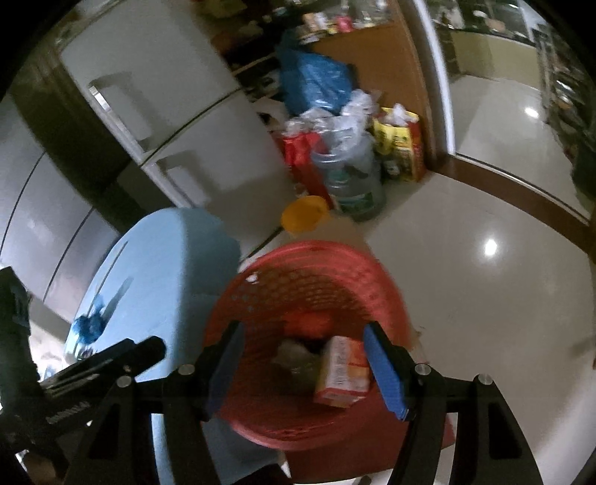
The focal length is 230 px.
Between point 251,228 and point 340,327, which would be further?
point 251,228

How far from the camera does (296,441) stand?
0.511 ft

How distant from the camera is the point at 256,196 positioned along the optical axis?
1.002 m

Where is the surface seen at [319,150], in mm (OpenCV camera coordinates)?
(74, -456, 864)

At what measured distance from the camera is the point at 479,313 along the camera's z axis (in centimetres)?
57.8

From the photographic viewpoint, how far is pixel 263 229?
1101 mm

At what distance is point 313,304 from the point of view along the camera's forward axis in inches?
13.97

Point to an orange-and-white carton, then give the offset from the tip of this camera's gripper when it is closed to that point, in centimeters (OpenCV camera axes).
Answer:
(341, 373), offset (4.4, 9.1, 10.8)

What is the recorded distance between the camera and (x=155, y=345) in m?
0.128

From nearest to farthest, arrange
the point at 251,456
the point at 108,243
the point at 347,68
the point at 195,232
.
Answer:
the point at 251,456
the point at 195,232
the point at 108,243
the point at 347,68

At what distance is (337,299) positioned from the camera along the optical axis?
1.101 feet

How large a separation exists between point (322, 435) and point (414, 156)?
107.1cm

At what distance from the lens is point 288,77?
92.5 cm

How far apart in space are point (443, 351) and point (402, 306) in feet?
1.872

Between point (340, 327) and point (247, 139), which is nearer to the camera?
point (340, 327)

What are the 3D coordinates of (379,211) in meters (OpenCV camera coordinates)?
(0.349, -0.225, 0.974)

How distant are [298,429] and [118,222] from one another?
0.966m

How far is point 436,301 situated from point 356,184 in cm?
52.8
